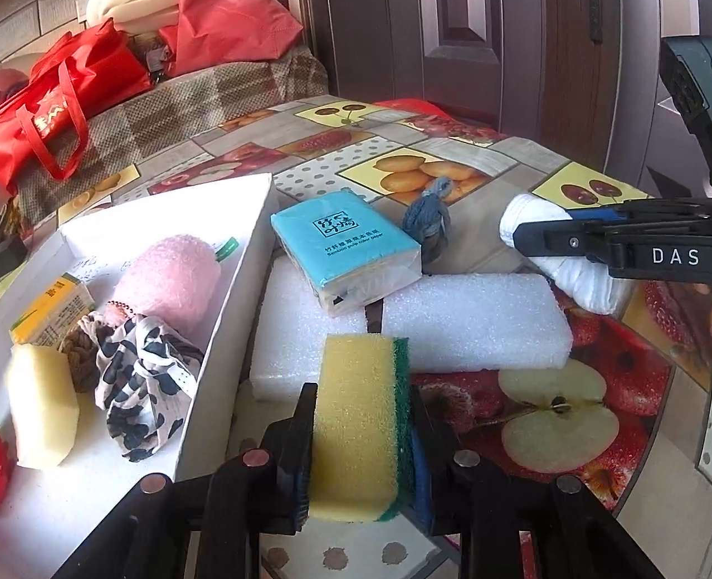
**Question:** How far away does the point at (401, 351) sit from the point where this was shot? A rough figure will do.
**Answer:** 111 mm.

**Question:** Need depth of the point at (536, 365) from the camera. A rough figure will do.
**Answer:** 141 mm.

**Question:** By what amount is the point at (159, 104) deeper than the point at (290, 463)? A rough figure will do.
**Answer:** 461 mm.

